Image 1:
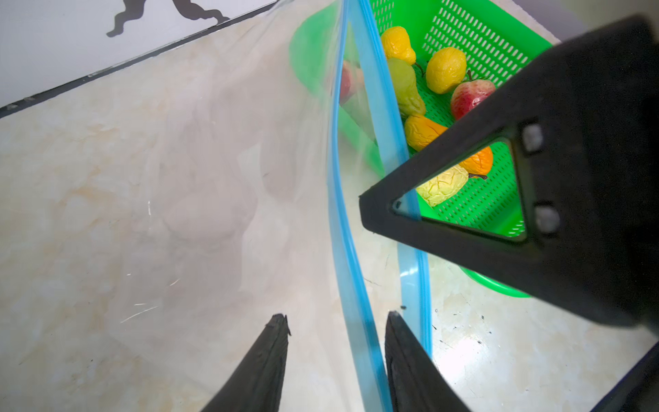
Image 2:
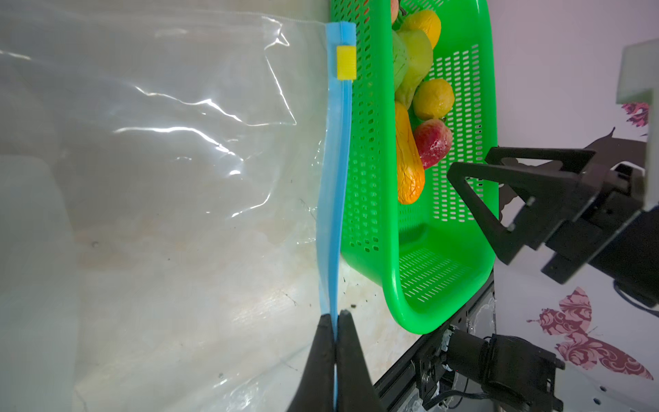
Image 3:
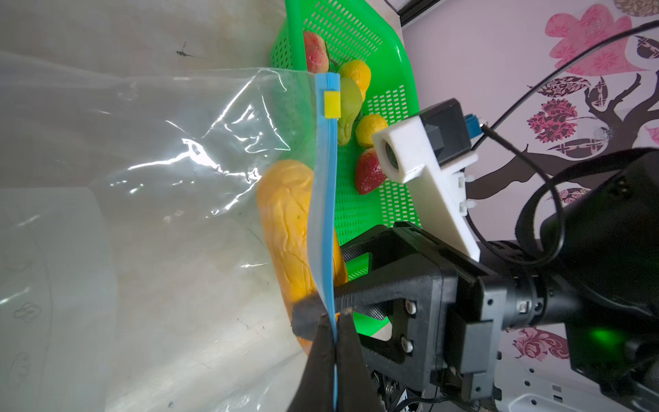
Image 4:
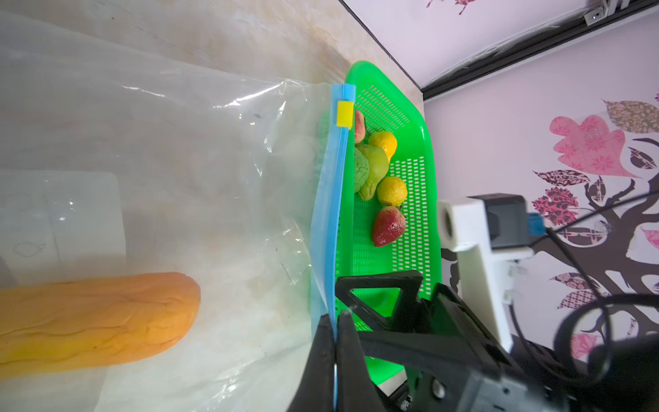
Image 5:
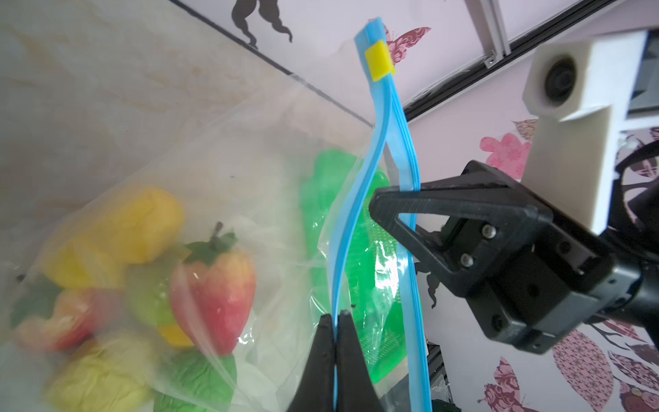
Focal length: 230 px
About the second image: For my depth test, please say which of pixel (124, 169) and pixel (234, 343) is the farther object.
pixel (234, 343)
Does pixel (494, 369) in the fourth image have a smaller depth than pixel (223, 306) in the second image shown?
yep
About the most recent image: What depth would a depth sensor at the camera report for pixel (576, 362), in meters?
0.525 m
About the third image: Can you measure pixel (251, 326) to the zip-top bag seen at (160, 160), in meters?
0.175 m
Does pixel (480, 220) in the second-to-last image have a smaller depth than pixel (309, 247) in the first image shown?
yep
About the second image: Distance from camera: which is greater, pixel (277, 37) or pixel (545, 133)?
pixel (545, 133)
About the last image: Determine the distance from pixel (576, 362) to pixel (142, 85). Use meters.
0.981 m
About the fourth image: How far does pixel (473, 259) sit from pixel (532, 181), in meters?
0.603 m
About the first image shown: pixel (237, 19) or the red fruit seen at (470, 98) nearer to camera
the red fruit seen at (470, 98)
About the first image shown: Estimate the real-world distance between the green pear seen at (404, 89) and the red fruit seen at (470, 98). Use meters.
0.092 m
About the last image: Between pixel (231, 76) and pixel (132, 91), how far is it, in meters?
0.175 m
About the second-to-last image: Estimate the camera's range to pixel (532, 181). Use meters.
0.573 m
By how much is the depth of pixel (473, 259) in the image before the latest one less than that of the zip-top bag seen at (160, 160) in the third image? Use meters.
0.051 m
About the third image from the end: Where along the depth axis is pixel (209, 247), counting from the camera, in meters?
0.225 m
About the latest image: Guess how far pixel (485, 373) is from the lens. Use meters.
0.641 m
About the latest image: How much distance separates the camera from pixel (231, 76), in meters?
0.442 m
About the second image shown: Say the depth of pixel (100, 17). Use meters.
0.133 m
